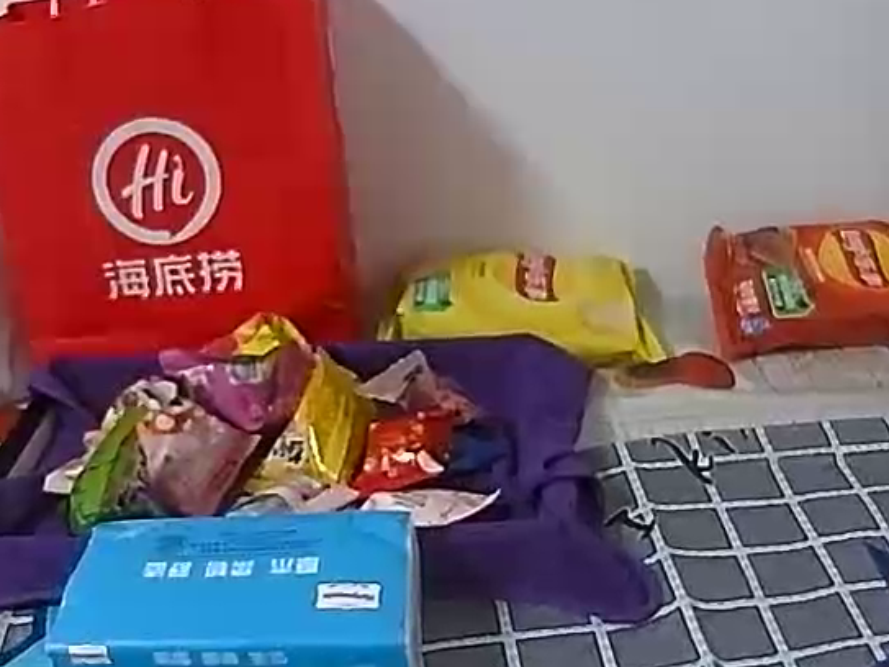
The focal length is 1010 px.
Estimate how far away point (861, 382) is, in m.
0.67
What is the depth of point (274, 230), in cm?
61.8
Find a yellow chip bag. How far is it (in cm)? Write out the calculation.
Pixel: (578, 302)
Edge pixels: (402, 292), (643, 314)
Span in pixels = sqrt((643 - 402)^2 + (314 - 292)^2) = 242 px
True span ≈ 16.6 cm
Depth = focal length * true span / span in pixels = 1010 * 16.6 / 242 = 69.3 cm
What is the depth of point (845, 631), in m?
0.45
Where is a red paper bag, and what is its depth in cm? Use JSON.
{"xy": [161, 123], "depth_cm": 57.5}
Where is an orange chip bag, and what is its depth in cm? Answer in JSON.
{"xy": [788, 287], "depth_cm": 70.2}
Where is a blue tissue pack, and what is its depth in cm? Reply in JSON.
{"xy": [251, 620], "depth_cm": 39.8}
